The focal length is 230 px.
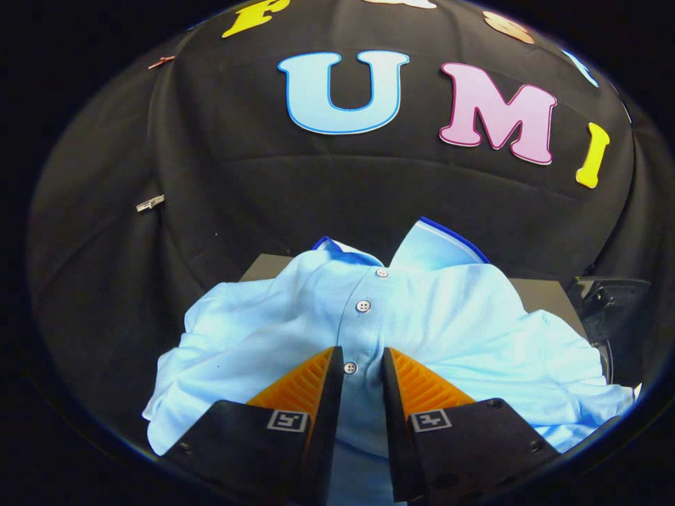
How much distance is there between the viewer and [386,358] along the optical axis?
117 millimetres

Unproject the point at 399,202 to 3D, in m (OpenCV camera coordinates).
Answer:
(0.175, -0.169, 0.618)

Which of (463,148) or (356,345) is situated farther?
(463,148)

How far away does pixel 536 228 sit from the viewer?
55.9 cm

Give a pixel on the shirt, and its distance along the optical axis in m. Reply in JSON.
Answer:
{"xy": [442, 316], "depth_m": 0.146}

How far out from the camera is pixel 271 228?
2.440ft

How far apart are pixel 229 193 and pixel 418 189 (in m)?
0.602

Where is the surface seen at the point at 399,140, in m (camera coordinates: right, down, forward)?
(0.153, -0.340, 0.506)

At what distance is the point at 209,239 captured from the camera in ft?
2.601

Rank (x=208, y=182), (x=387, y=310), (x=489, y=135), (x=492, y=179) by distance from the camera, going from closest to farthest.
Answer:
(x=387, y=310)
(x=489, y=135)
(x=492, y=179)
(x=208, y=182)

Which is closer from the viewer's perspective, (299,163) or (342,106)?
(342,106)

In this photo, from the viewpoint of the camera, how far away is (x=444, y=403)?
2.64 inches

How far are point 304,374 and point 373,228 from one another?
0.620 metres

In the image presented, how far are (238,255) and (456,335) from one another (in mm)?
871

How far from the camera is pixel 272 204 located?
685 millimetres

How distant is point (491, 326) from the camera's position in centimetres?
12.6

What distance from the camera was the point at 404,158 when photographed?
1.760 ft

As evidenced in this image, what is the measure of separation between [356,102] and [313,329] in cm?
59.3
